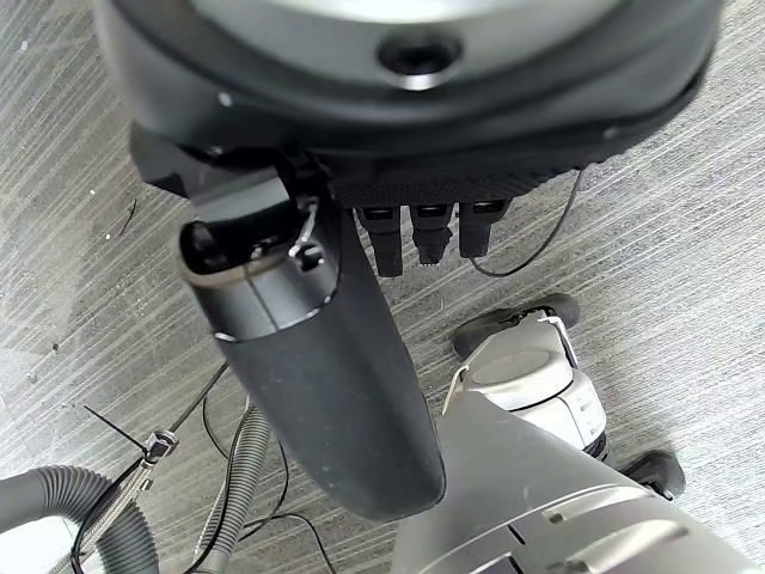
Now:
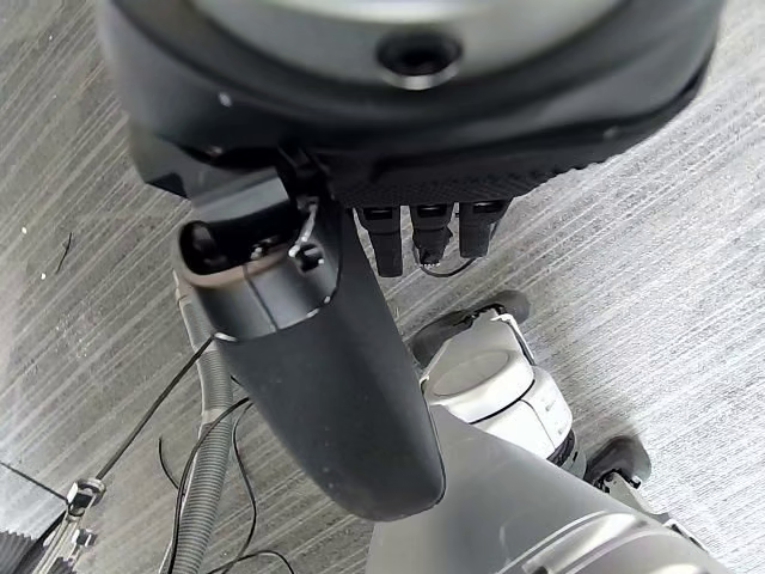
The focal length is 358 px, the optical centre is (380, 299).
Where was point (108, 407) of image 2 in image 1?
[159, 364]
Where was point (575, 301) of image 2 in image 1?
[628, 311]
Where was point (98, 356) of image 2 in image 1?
[154, 316]
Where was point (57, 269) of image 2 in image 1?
[121, 231]
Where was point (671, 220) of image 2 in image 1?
[740, 237]
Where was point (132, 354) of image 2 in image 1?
[184, 318]
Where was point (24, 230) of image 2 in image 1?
[92, 192]
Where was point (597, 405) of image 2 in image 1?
[636, 418]
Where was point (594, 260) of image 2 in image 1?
[654, 271]
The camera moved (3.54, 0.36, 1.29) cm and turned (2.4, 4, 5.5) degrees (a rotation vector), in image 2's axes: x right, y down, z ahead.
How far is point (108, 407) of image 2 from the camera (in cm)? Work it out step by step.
Same point in image 1: (159, 364)
Lens distortion: small
Corrected for the turn = (159, 364) rotated by (-2.4, -4, -5.5) degrees = (129, 406)
Parallax in x = 129 - 108 = 21 px
Pixels from centre = 129 - 380 = -251 px
Depth = (focal length · move right - pixels from centre · move ahead) / parallax = (358 · 3.54 - (-251) · 1.29) / 21 = (1267.32 - (-323.79)) / 21 = 1591.11 / 21 = 75.8 cm
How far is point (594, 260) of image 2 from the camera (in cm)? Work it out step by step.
Same point in image 1: (654, 271)
Lens distortion: small
Corrected for the turn = (654, 271) rotated by (-2.4, -4, -5.5) degrees = (612, 263)
Parallax in x = 612 - 594 = 18 px
Pixels from centre = 612 - 380 = 232 px
Depth = (focal length · move right - pixels from centre · move ahead) / parallax = (358 · 3.54 - 232 · 1.29) / 18 = (1267.32 - 299.28) / 18 = 968.04 / 18 = 53.8 cm
